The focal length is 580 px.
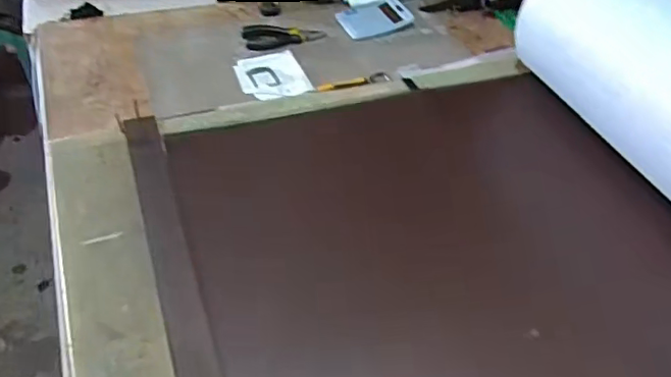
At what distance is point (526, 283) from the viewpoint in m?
0.705

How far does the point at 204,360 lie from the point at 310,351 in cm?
11.6

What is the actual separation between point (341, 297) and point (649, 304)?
34.6 centimetres

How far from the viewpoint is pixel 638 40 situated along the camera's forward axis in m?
0.735

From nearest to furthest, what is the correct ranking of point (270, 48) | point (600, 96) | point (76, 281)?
point (76, 281) < point (600, 96) < point (270, 48)

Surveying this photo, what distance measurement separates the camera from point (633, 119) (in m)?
0.759

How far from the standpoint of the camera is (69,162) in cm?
79.7

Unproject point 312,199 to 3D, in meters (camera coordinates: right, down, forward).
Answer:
(-0.030, 0.014, 0.763)

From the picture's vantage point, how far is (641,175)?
2.622 ft

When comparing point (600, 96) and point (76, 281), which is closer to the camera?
point (76, 281)

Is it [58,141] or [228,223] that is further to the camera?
[58,141]

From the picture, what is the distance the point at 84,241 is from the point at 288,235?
242 millimetres

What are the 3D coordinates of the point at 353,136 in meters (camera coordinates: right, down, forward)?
(0.026, -0.076, 0.835)

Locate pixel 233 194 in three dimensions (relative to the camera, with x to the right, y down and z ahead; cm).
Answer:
(-13.3, 0.7, 74.8)

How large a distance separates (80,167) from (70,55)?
29.8cm

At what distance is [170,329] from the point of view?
62.0 centimetres

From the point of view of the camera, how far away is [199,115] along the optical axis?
87.5 cm

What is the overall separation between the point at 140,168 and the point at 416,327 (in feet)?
1.382

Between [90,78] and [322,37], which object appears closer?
[90,78]

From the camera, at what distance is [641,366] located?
1.989 ft

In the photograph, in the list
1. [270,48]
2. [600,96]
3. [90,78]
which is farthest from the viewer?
[270,48]

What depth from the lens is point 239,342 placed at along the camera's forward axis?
621mm

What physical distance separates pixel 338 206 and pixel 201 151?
0.677 feet
